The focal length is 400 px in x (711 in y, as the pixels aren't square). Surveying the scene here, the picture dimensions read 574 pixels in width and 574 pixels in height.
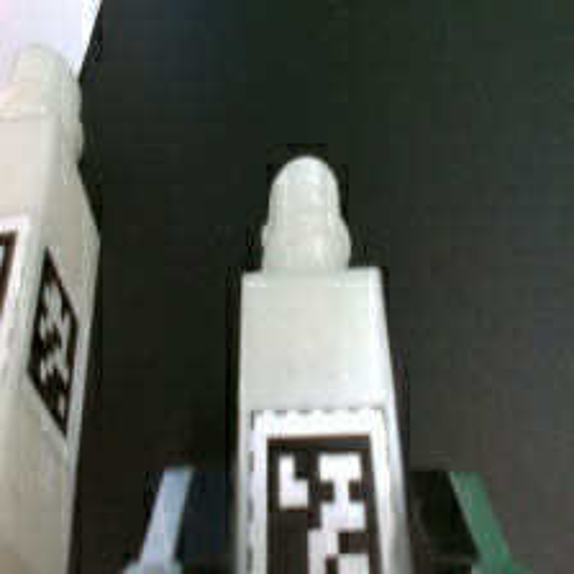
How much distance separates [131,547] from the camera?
96 millimetres

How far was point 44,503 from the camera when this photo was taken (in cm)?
8.3

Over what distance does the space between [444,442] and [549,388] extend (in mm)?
33

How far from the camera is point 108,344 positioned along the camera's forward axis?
0.12m

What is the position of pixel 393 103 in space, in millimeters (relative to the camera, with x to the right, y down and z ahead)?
(38, -38, 152)

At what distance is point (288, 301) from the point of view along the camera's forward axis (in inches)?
3.01

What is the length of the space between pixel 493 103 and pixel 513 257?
0.138ft

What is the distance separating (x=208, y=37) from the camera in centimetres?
16.4

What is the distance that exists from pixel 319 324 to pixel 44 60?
0.333ft

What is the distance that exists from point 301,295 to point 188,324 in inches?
2.04

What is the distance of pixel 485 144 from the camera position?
0.476ft

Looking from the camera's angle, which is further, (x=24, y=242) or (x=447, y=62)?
(x=447, y=62)

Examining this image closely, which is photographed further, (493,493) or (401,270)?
(401,270)

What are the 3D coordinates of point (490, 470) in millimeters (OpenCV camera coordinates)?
(51, 27, 104)

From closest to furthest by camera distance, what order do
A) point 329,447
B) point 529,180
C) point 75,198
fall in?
1. point 329,447
2. point 75,198
3. point 529,180

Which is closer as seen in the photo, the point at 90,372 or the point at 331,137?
the point at 90,372

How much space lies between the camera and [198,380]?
11.1 centimetres

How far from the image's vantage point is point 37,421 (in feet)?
0.27

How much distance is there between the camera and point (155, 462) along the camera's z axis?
0.10m

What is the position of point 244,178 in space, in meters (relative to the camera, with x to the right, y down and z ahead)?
(-0.016, -0.020, 0.138)

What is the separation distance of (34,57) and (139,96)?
37 mm

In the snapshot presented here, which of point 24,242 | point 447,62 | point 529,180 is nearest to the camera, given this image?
point 24,242

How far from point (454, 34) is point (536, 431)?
9.9cm
